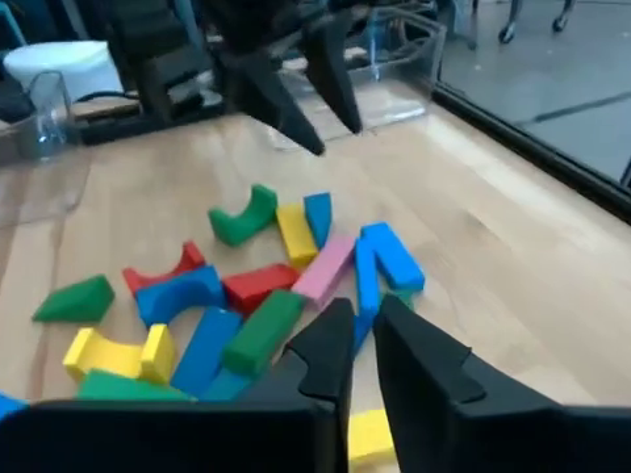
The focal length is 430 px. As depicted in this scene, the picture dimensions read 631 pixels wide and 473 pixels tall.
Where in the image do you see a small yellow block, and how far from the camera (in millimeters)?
(372, 434), 238 millimeters

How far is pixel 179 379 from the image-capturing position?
0.945 feet

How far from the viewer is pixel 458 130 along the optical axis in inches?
20.78

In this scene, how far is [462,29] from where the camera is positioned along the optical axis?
135.74 inches

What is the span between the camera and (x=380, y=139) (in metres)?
0.528

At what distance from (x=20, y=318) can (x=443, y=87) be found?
1.815ft

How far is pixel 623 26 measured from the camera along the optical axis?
10.678ft

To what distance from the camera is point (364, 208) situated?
42.3cm

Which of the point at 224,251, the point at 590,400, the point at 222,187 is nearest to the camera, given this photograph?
the point at 590,400

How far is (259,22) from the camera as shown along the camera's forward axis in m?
0.278

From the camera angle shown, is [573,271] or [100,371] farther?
[573,271]

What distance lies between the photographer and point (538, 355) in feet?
0.919

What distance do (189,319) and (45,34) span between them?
8.200ft

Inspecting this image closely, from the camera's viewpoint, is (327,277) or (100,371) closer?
(100,371)

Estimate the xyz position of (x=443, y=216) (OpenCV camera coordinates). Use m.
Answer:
(0.122, -0.019, 0.402)

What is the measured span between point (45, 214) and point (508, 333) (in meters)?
0.464

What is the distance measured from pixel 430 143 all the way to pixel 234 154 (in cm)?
24.0

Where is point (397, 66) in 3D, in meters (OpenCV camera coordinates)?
(0.102, -0.211, 0.526)
